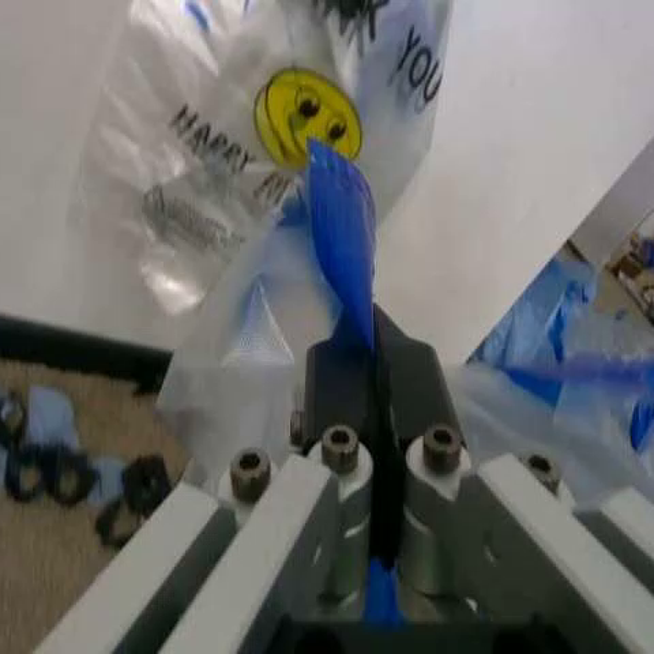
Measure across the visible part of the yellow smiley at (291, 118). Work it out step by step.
Physical size: about 8.9 cm
Endpoints: (255, 125), (353, 107)
Size in pixels = sqrt((353 - 255)^2 + (125 - 107)^2) = 100 px
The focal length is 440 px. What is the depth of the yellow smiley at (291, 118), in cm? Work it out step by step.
Depth = focal length * physical size / size in pixels = 440 * 8.9 / 100 = 39.2 cm
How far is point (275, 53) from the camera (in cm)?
35.1
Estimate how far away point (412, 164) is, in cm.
49.1
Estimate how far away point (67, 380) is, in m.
0.532
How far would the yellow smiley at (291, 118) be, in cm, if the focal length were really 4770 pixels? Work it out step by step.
Depth = focal length * physical size / size in pixels = 4770 * 8.9 / 100 = 424.5 cm
